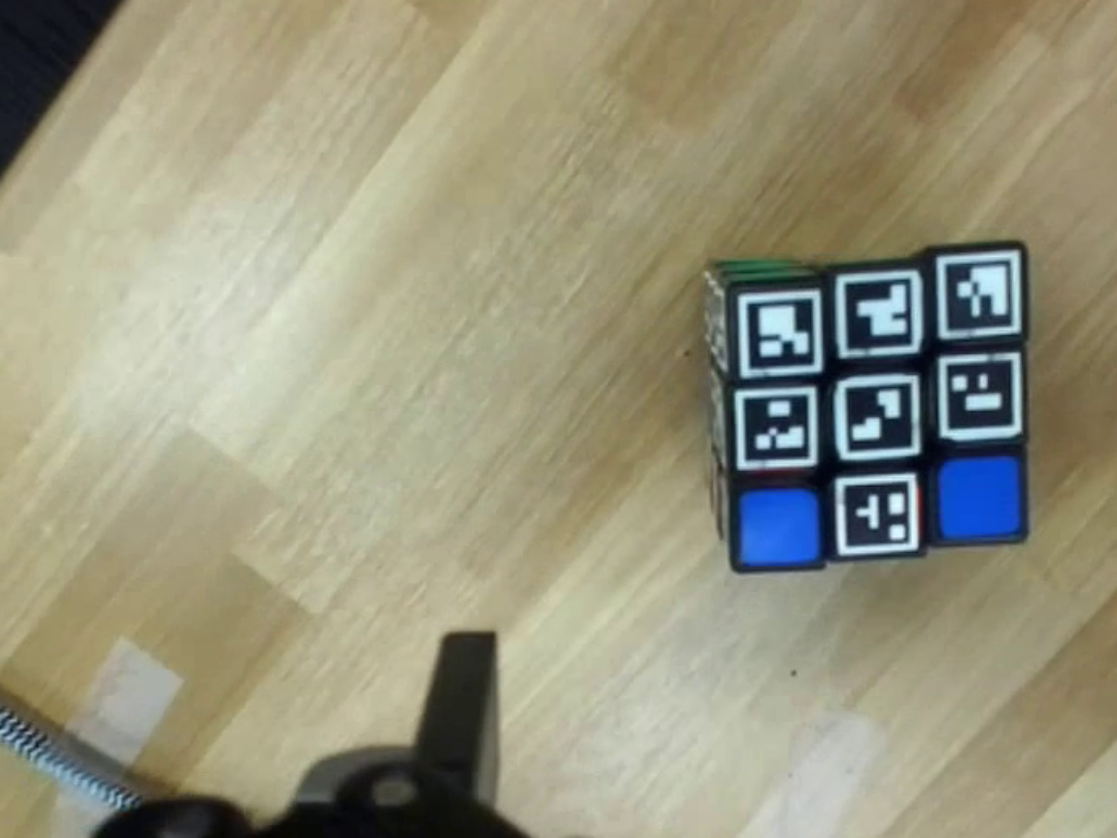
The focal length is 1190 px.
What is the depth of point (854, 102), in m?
0.260
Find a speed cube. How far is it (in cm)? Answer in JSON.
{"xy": [862, 351], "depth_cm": 21.7}
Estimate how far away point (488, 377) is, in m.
0.274
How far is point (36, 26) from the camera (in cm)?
95.3
